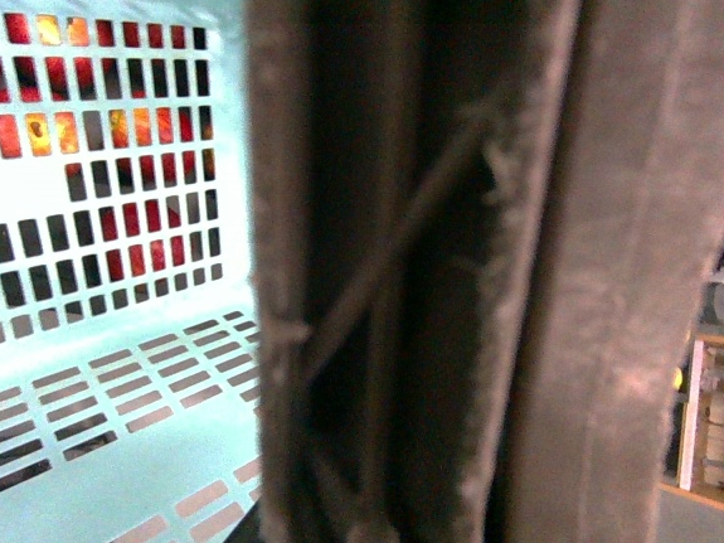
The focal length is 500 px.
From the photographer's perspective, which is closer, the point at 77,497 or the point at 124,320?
the point at 77,497

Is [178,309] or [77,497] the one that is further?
[178,309]

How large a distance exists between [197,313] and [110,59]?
0.163m

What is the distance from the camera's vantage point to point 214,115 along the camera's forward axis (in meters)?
0.306

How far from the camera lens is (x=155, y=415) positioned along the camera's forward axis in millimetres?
264

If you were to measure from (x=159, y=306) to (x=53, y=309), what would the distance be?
60mm

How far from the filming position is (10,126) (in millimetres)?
239

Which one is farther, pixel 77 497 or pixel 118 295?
pixel 118 295

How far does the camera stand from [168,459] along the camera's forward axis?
24.1cm

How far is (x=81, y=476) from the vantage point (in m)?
0.228

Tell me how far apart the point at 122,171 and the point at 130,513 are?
177 millimetres

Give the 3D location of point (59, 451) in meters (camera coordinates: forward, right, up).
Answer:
(0.238, -0.145, -0.086)

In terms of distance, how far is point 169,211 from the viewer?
30.9 cm

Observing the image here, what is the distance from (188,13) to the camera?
0.886 feet

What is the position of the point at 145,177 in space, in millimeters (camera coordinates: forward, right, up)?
(291, -126, 55)

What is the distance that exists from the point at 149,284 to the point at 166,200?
0.053 meters

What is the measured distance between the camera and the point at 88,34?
0.245 m
